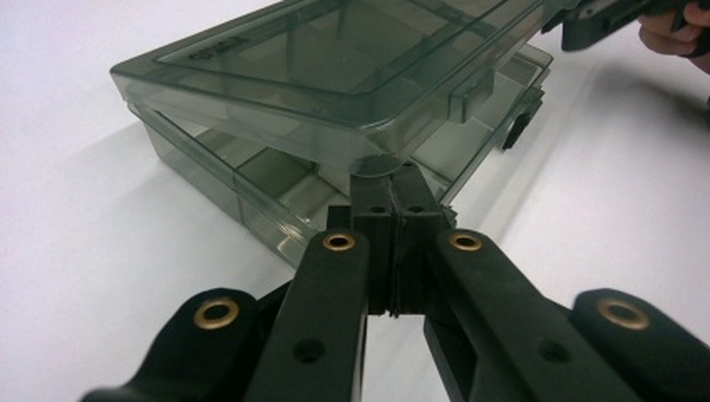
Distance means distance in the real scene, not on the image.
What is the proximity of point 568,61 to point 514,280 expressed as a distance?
1.073 ft

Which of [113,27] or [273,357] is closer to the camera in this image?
[273,357]

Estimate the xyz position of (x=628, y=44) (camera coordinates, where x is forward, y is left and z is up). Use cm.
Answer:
(35.8, -27.1, 15.6)

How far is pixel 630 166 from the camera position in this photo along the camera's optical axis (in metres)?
0.24

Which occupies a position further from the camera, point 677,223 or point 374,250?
point 677,223

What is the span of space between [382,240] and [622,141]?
253 mm

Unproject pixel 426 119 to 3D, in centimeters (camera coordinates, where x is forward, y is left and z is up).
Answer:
(9.9, -1.9, 2.2)

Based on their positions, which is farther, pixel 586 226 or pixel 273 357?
pixel 586 226

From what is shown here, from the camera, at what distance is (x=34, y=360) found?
0.12 m

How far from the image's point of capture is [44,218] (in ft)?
0.50

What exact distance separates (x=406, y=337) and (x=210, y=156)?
0.339 ft

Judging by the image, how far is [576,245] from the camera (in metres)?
0.19

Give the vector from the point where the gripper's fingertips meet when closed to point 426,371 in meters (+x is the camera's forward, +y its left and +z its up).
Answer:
(0.027, -0.017, -0.063)

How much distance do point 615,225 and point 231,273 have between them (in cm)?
20.3

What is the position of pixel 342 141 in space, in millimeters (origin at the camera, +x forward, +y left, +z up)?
(89, 3, 15)

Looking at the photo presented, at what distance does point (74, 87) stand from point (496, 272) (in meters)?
0.24

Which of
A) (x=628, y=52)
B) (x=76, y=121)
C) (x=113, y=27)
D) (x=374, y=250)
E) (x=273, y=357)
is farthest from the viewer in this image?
(x=628, y=52)

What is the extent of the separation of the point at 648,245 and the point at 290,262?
19.1cm

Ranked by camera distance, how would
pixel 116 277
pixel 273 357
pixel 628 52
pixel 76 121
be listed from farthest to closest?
pixel 628 52 > pixel 76 121 > pixel 116 277 > pixel 273 357

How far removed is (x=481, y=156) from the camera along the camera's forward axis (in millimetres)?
161

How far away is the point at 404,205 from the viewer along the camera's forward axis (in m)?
0.08

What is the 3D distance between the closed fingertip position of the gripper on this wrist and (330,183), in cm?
7.6

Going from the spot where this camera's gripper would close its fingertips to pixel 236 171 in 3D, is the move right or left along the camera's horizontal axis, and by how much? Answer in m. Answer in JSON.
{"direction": "left", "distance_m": 0.052}

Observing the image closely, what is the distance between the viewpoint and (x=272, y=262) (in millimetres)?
157

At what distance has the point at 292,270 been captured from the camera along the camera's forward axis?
0.511 feet

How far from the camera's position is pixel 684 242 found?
0.657 feet

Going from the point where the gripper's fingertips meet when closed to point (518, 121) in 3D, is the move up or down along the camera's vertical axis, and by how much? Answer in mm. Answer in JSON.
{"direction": "up", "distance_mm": 48}
